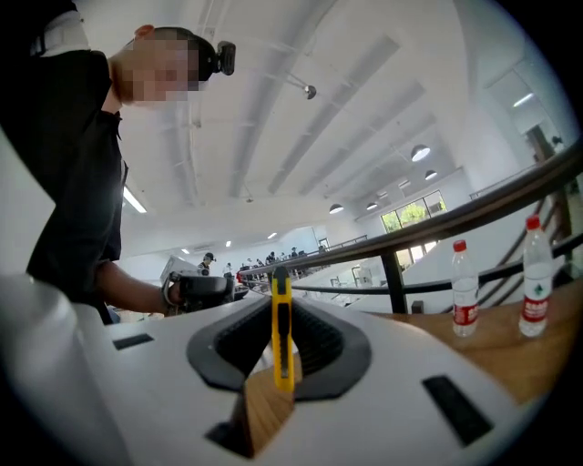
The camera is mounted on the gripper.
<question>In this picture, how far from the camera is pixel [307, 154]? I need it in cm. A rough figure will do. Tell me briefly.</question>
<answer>Roughly 374 centimeters.</answer>
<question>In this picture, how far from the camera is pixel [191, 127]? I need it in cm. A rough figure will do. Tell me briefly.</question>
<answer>Roughly 169 centimeters.</answer>
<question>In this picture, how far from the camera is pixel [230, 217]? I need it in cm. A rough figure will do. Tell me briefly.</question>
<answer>Roughly 441 centimeters.</answer>
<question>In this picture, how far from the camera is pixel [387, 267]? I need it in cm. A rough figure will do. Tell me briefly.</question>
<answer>Roughly 47 centimeters.</answer>
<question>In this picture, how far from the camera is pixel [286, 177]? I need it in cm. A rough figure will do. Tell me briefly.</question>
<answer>Roughly 434 centimeters.</answer>
